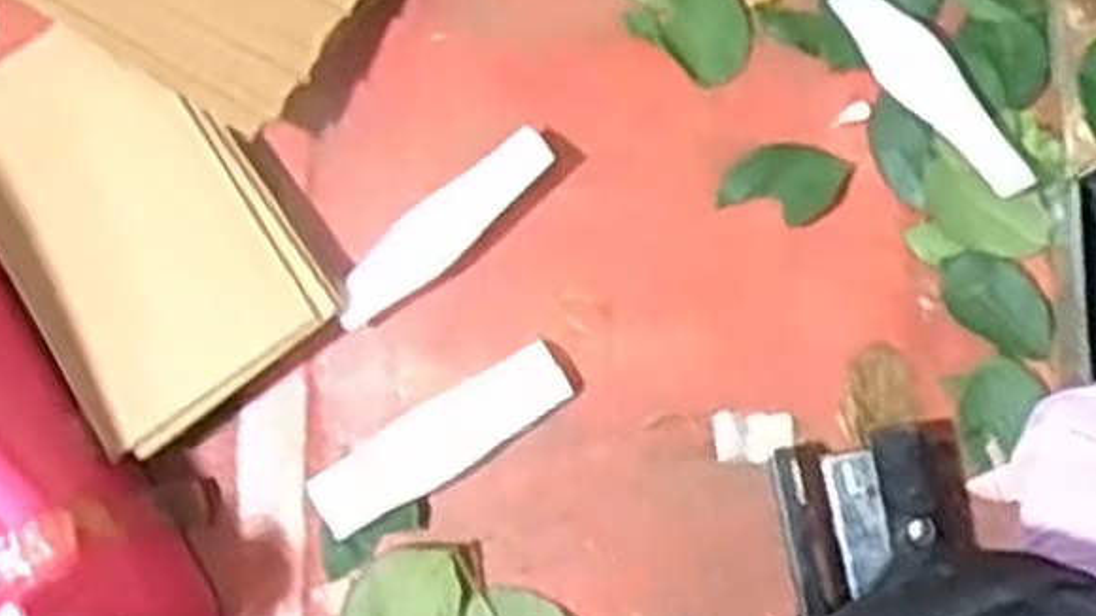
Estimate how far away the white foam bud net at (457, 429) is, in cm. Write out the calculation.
Endpoints: (318, 517), (562, 363)
Actual size ≈ 9.4 cm
Apparent size = √((562 − 318)² + (517 − 363)²) = 289 px
Focal length ≈ 1450 px
Depth = focal length × actual size ÷ apparent size = 1450 × 9.4 ÷ 289 = 47.2 cm
